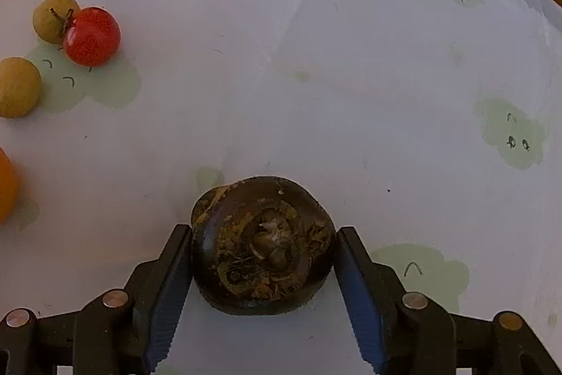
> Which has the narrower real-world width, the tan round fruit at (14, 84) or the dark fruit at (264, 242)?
tan round fruit
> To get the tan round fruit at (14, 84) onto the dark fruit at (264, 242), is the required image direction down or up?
down
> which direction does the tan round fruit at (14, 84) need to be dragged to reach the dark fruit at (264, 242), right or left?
right
